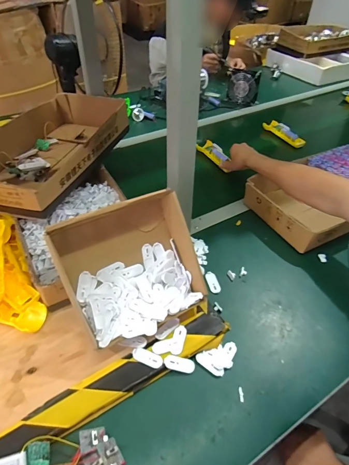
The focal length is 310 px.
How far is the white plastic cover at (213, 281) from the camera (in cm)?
61.6
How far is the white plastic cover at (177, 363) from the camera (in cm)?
49.1
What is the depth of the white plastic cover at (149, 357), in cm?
49.0
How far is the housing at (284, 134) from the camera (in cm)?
107.6
